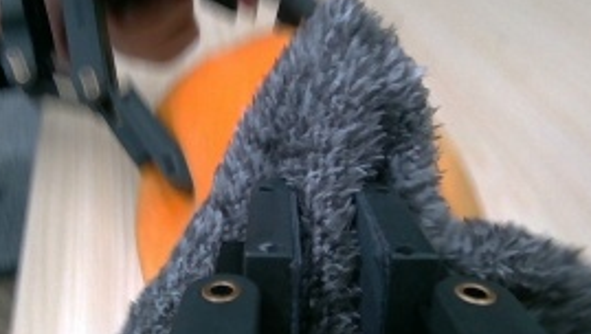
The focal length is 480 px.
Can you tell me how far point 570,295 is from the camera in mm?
92

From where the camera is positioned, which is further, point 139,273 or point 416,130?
point 139,273

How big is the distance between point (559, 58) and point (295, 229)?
0.342 m

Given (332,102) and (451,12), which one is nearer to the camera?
(332,102)

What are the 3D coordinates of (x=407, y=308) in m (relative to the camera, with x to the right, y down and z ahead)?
(0.017, 0.022, 0.073)

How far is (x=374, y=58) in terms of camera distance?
0.309 ft

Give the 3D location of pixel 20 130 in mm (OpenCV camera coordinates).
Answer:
(-872, -116, 1470)

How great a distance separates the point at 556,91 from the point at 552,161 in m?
0.072

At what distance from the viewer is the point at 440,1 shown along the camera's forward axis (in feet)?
1.404

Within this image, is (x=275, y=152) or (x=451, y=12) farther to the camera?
(x=451, y=12)

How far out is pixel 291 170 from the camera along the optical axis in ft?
0.314

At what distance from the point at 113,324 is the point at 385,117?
17.3 centimetres

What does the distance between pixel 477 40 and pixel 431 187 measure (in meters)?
0.313

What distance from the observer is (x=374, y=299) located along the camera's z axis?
0.256 ft

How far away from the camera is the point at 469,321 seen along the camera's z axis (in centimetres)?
6.2

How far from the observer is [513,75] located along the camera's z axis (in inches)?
13.31

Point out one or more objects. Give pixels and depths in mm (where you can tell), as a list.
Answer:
- grey fuzzy cloth (335, 168): 93 mm
- orange plush toy (192, 102)

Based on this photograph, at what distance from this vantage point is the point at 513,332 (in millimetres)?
60
